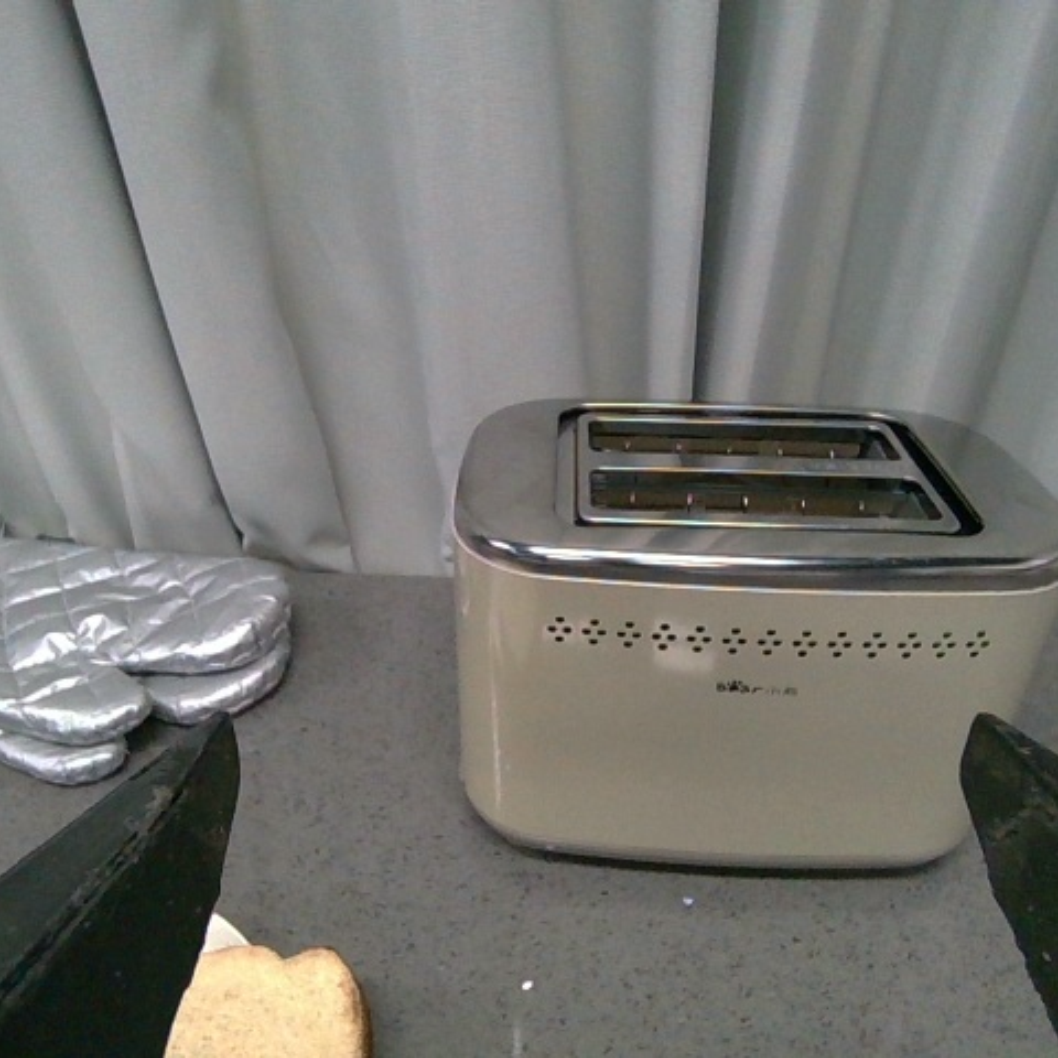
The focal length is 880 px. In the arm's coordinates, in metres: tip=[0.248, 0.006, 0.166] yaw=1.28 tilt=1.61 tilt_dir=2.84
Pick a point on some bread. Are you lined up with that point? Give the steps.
Bread: at (254, 1003)
Going straight down, the gripper lands: below the picture
Error right in the picture ~ -0.109 m
Error up in the picture ~ 0.131 m
Picture right, in the arm's axes = (cos(yaw), sin(yaw)) = (cos(1.28), sin(1.28)) = (0.287, 0.958)
Picture up, in the arm's axes = (-sin(yaw), cos(yaw)) = (-0.958, 0.287)
Move = error right * picture right + error up * picture up = -0.109 * (0.287, 0.958) + 0.131 * (-0.958, 0.287) = (-0.157, -0.067) m
New position = tip + move = (0.248, 0.006) + (-0.157, -0.067) = (0.091, -0.061) m
Distance to move = sqrt((-0.157)**2 + (-0.067)**2) = 0.171 m
Lined up (within 0.02 m)? 0.171 >= 0.02, so no
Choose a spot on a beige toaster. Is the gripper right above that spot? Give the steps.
Beige toaster: at (743, 622)
Going straight down, the gripper lands: below the picture
Error right in the picture ~ 0.078 m
Error up in the picture ~ 0.200 m
Picture right, in the arm's axes = (cos(yaw), sin(yaw)) = (cos(1.28), sin(1.28)) = (0.287, 0.958)
Picture up, in the arm's axes = (-sin(yaw), cos(yaw)) = (-0.958, 0.287)
Move = error right * picture right + error up * picture up = 0.078 * (0.287, 0.958) + 0.200 * (-0.958, 0.287) = (-0.169, 0.132) m
New position = tip + move = (0.248, 0.006) + (-0.169, 0.132) = (0.079, 0.138) m
Distance to move = sqrt((-0.169)**2 + 0.132**2) = 0.214 m
Lined up (within 0.02 m)? 0.214 >= 0.02, so no
